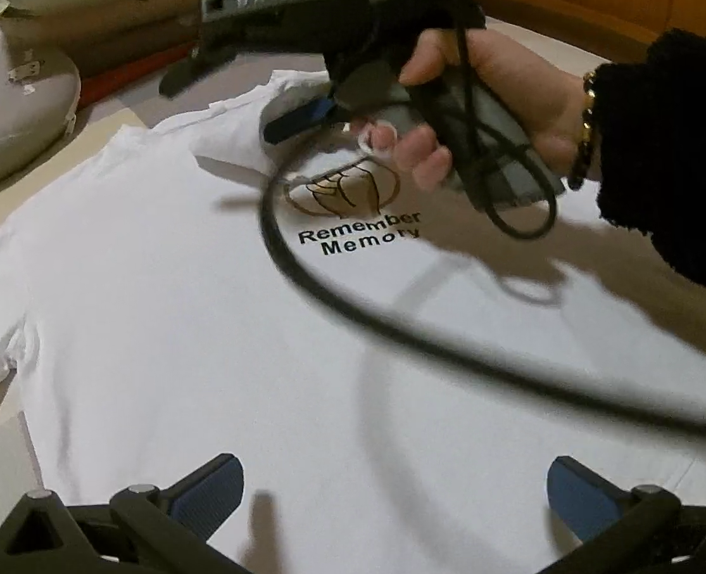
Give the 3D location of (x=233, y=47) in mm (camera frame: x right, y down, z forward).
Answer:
(-61, -120, 209)

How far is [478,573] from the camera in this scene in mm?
140

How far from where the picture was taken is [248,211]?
0.980ft

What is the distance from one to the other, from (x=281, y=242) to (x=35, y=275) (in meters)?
0.17

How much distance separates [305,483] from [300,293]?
0.10 m

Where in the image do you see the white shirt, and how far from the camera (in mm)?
[159, 327], 229 mm

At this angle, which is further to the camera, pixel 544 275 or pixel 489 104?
pixel 544 275

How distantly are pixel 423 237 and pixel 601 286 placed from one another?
0.11 metres

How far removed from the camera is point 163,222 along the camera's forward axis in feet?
0.97

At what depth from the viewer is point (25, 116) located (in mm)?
380

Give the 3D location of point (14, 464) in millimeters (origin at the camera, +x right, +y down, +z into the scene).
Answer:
(-164, 76, 171)

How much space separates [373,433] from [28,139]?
0.46m

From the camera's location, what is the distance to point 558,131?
0.21 meters

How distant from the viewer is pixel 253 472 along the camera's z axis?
0.563 ft

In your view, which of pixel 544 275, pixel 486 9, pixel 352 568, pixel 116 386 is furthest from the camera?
pixel 486 9

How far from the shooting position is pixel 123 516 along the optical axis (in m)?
0.08

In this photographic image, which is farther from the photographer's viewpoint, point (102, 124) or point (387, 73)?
point (102, 124)

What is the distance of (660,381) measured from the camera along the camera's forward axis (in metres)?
0.20
